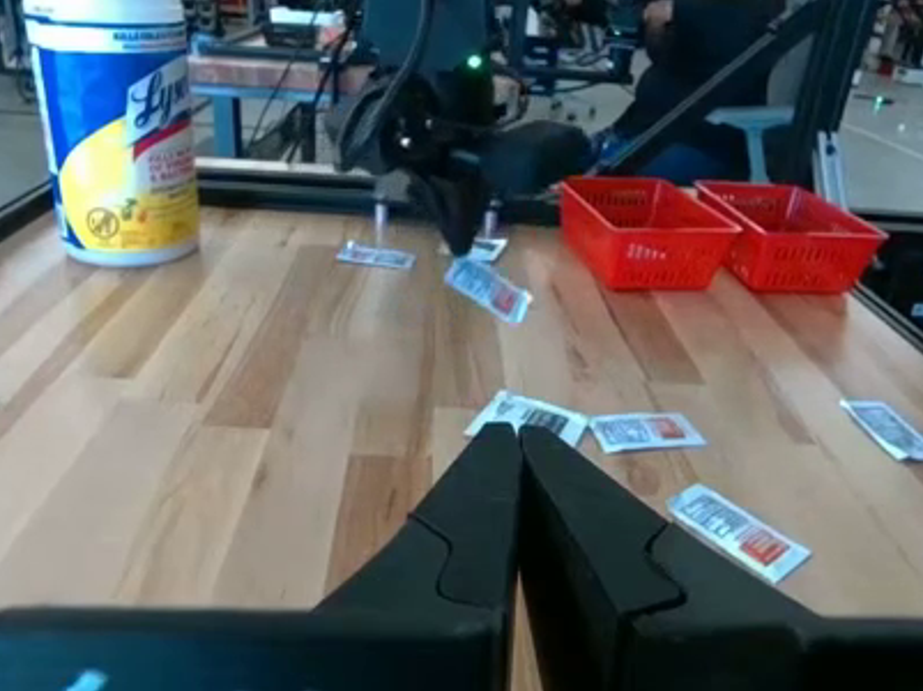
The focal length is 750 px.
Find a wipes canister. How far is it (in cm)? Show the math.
Location: (102, 10)
Opposite edges: (43, 118), (192, 105)
Span in the image = sqrt((192 - 43)^2 + (118 - 105)^2) = 150 px
Real span ≈ 10.5 cm
Depth = focal length * real span / span in the image = 750 * 10.5 / 150 = 52.5 cm
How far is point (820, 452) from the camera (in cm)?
41.9
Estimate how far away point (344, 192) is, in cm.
75.1
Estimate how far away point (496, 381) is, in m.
0.469
